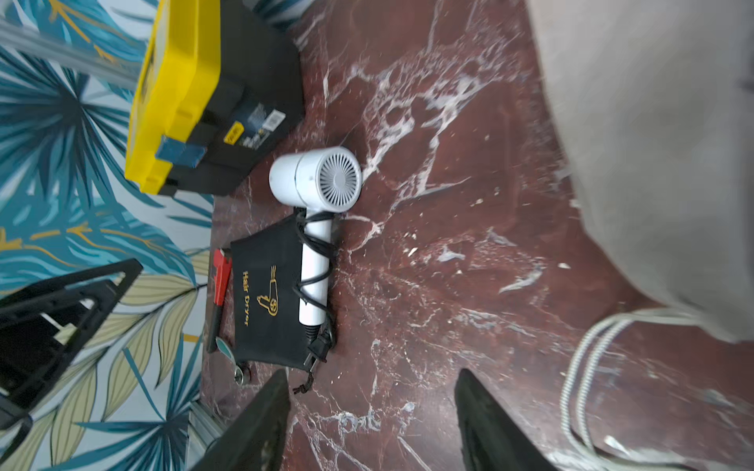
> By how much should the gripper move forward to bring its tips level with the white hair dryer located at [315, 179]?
~20.8 cm
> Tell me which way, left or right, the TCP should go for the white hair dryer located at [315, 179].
left
